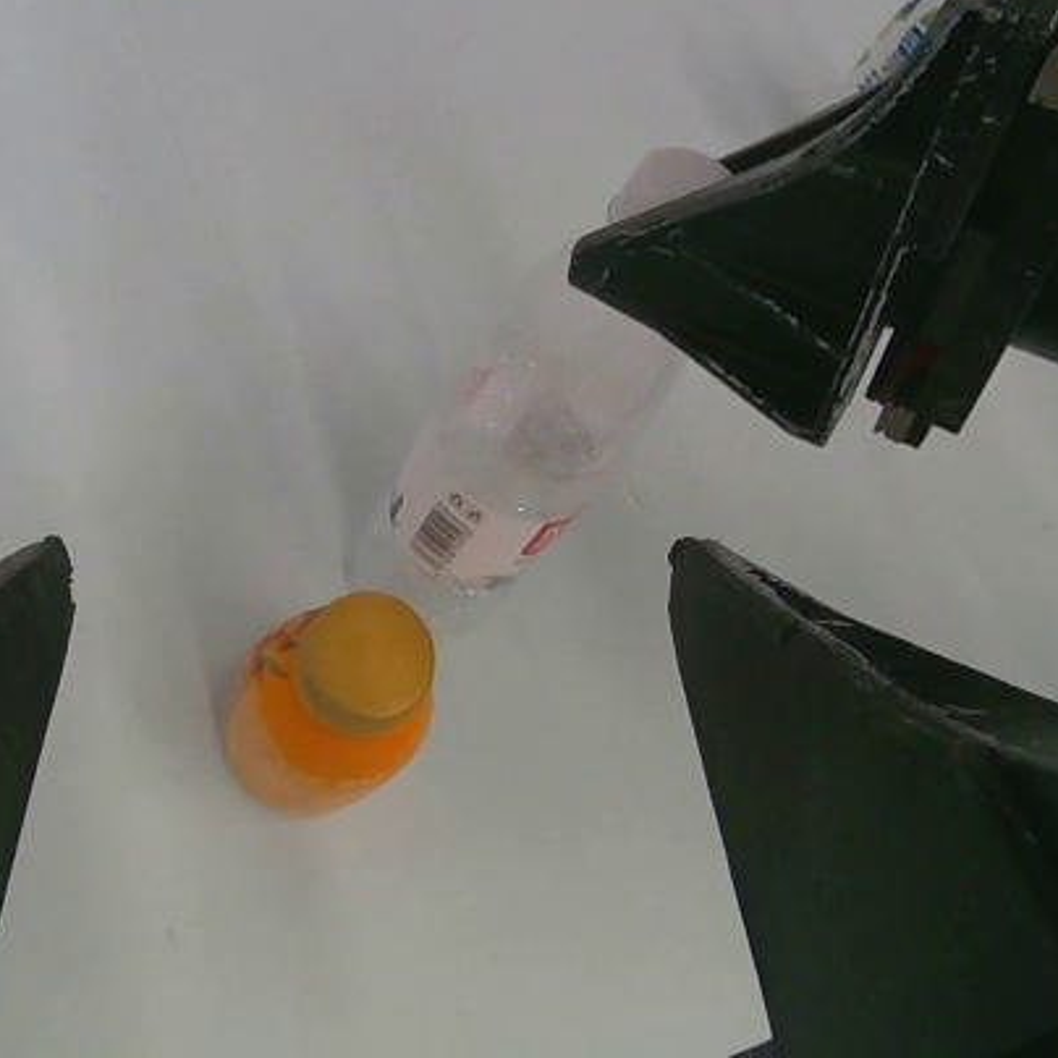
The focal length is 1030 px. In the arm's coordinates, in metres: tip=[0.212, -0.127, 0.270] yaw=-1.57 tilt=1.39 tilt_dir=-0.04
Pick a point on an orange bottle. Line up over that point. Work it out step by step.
Orange bottle: at (328, 718)
Where the gripper would land: (220, 827)
Error right in the image ≈ 0.022 m
Error up in the image ≈ 0.017 m
Image right, in the arm's axes = (cos(yaw), sin(yaw)) = (cos(-1.57), sin(-1.57)) = (0.001, -1.000)
Image up, in the arm's axes = (-sin(yaw), cos(yaw)) = (1.000, 0.001)
Move = error right · image right + error up · image up = 0.022 · (0.001, -1.000) + 0.017 · (1.000, 0.001) = (0.017, -0.022) m
New position = tip + move = (0.212, -0.127) + (0.017, -0.022) = (0.229, -0.149) m
Distance to move = √(0.017² + (-0.022)²) = 0.028 m
Already lined up (within 0.02 m)? 0.028 ≥ 0.02, so no
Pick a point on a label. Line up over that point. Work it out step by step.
Label: at (451, 532)
Where the gripper would land: (220, 827)
Error right in the image ≈ 0.071 m
Error up in the image ≈ 0.093 m
Image right, in the arm's axes = (cos(yaw), sin(yaw)) = (cos(-1.57), sin(-1.57)) = (0.001, -1.000)
Image up, in the arm's axes = (-sin(yaw), cos(yaw)) = (1.000, 0.001)
Move = error right · image right + error up · image up = 0.071 · (0.001, -1.000) + 0.093 · (1.000, 0.001) = (0.093, -0.071) m
New position = tip + move = (0.212, -0.127) + (0.093, -0.071) = (0.305, -0.198) m
Distance to move = √(0.093² + (-0.071)²) = 0.117 m
Already lined up (within 0.02 m)? 0.117 ≥ 0.02, so no
